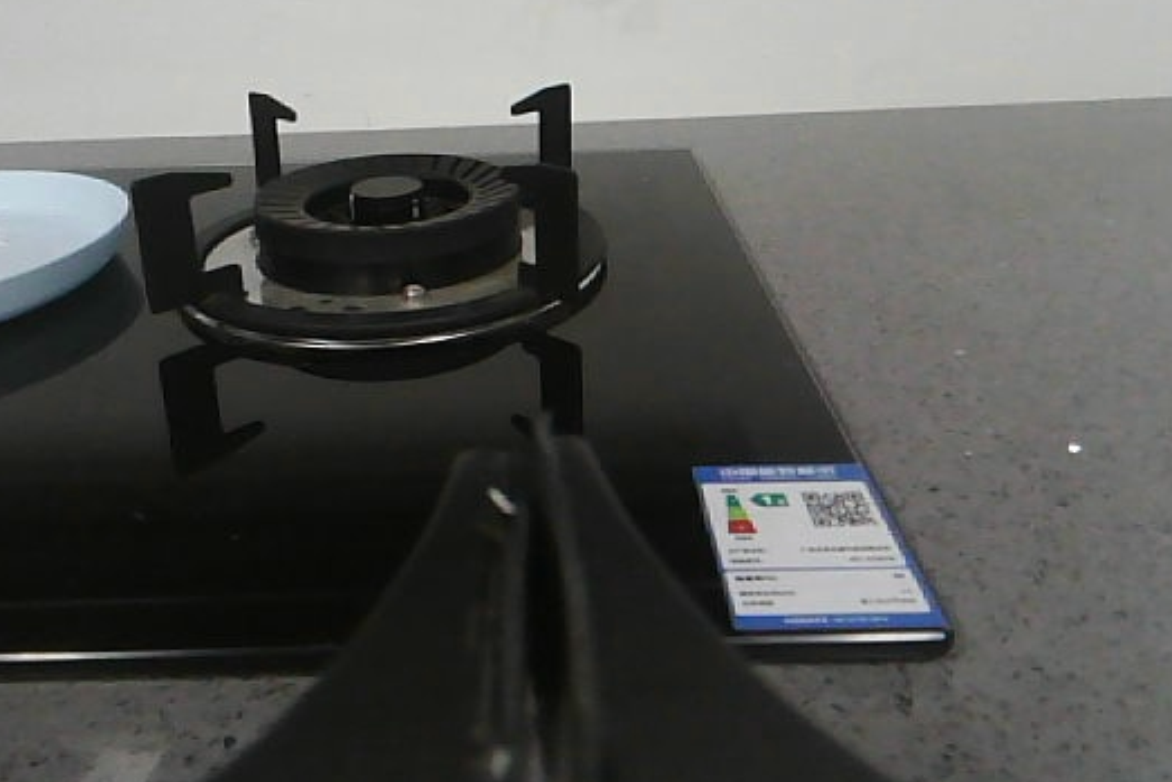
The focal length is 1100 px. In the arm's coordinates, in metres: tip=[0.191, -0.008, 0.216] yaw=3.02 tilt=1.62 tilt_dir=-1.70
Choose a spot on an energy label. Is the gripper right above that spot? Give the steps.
Energy label: at (814, 545)
Where the gripper would land: below the image
Error right in the image ≈ 0.064 m
Error up in the image ≈ 0.129 m
Image right, in the arm's axes = (cos(yaw), sin(yaw)) = (cos(3.02), sin(3.02)) = (-0.993, 0.121)
Image up, in the arm's axes = (-sin(yaw), cos(yaw)) = (-0.121, -0.993)
Move = error right × image right + error up × image up = 0.064 × (-0.993, 0.121) + 0.129 × (-0.121, -0.993) = (-0.079, -0.120) m
Goal = tip + move = (0.191, -0.008) + (-0.079, -0.120) = (0.112, -0.128) m
Distance to move = √((-0.079)² + (-0.120)²) = 0.144 m
Lined up (within 0.02 m)? 0.144 ≥ 0.02, so no
